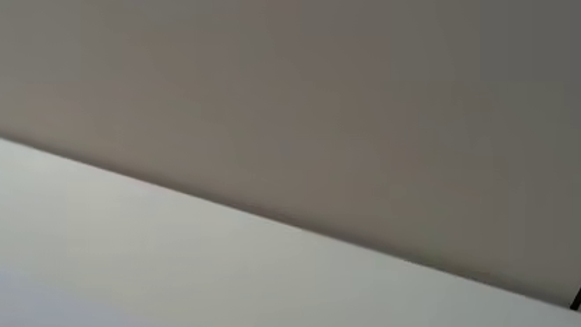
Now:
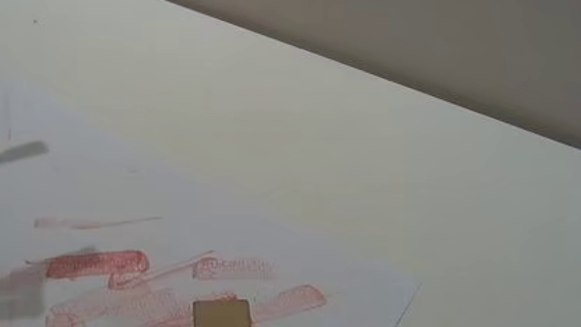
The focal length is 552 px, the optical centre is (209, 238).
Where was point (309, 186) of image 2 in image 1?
[136, 286]
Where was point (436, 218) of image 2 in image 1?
[227, 300]
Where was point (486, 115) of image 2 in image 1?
[272, 220]
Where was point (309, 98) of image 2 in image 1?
[142, 219]
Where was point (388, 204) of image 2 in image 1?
[194, 293]
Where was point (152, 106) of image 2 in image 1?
[20, 236]
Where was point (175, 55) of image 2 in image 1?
[40, 193]
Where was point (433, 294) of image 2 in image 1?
out of view
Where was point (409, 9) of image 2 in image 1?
[207, 150]
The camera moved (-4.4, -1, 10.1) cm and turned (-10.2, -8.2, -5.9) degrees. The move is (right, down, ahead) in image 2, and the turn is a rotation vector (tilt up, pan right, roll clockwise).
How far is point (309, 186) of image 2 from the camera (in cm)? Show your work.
Match in image 1: (136, 286)
Lens distortion: small
Without the rotation = (136, 286) rotated by (10.2, 8.2, 5.9) degrees = (216, 184)
Disparity in x = 216 - 309 = -93 px
Pixels from centre = 216 - 209 = 7 px
Depth = (focal length × move right - pixels from centre × move ahead) / disparity = (552 × (-4.4) - 7 × 10.1) / (-93) = (-2428.8 - 70.7) / (-93) = -2499.5 / (-93) = 26.9 cm
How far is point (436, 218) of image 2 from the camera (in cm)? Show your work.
Match in image 1: (227, 300)
Lens distortion: small
Without the rotation = (227, 300) rotated by (10.2, 8.2, 5.9) degrees = (305, 207)
Disparity in x = 305 - 436 = -131 px
Pixels from centre = 305 - 209 = 96 px
Depth = (focal length × move right - pixels from centre × move ahead) / disparity = (552 × (-4.4) - 96 × 10.1) / (-131) = (-2428.8 - 969.6) / (-131) = -3398.4 / (-131) = 25.9 cm
